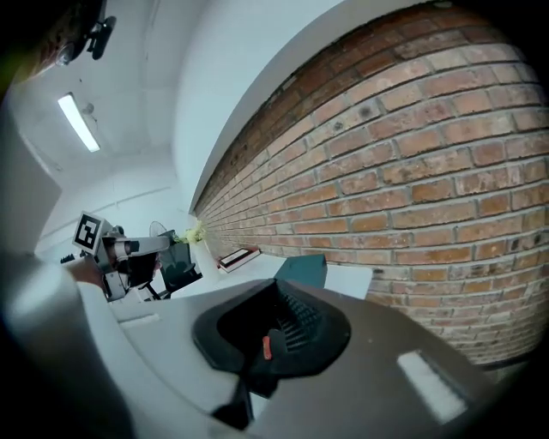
Between pixel (307, 121) and pixel (164, 258), which is nearer the lens?
[A] pixel (164, 258) [B] pixel (307, 121)
Answer: B
Pixel (356, 285) and pixel (258, 246): distance?
[A] 376mm [B] 637mm
Answer: B
How far away from the viewer does pixel (181, 201) sit?
[A] 1326mm [B] 4486mm [C] 2439mm
Answer: C
For the log: distance between pixel (307, 121) and the lid located at (302, 267)?
[A] 110mm [B] 230mm [C] 1006mm [D] 481mm
Answer: D
does the lid located at (302, 267) exceed 200mm in distance from the camera
[A] Yes [B] No
Answer: A
Taking 600mm as the threshold, is pixel (258, 246) beyond it from the camera?
[A] Yes [B] No
Answer: A
Camera-to-pixel (356, 285) range?
[A] 321mm [B] 207mm
Answer: A
